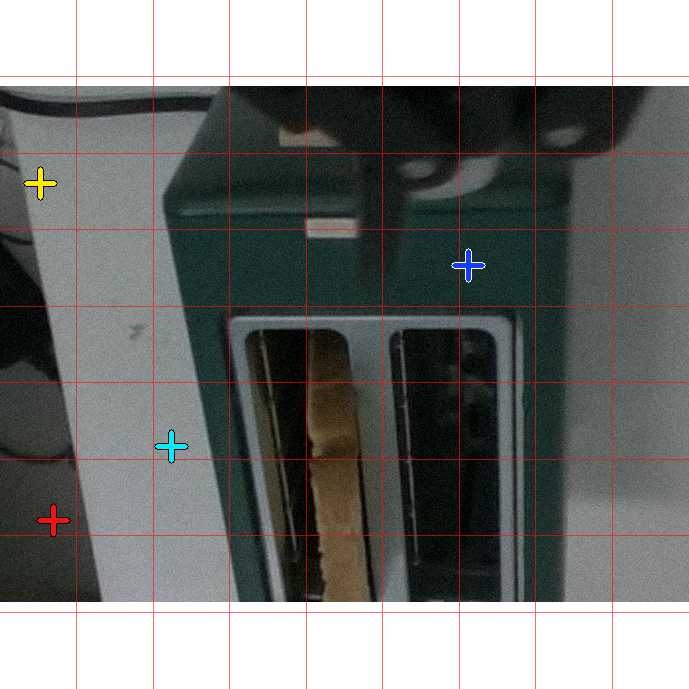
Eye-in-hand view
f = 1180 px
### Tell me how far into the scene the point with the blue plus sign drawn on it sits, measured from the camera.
Around 36.4 cm.

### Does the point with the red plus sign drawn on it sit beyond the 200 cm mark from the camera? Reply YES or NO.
NO.

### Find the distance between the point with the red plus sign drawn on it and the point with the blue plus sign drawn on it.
Around 117.9 cm.

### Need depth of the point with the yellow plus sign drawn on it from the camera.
Around 55.3 cm.

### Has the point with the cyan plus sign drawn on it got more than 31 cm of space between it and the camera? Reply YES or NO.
YES.

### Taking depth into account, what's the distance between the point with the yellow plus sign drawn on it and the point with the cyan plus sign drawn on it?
Around 15.7 cm.

